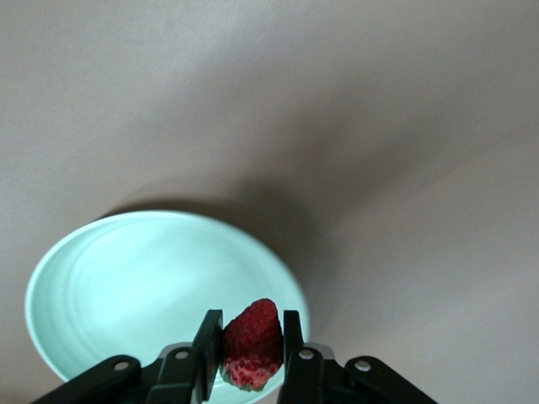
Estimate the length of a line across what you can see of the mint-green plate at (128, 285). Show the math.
Physical size ≈ 17.1 cm
Opposite edges: (25, 308), (285, 265)
Size in pixels = sqrt((285 - 25)^2 + (308 - 265)^2) = 264 px
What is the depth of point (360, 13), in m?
0.180
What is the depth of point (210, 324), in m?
0.145
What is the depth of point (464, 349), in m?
0.293
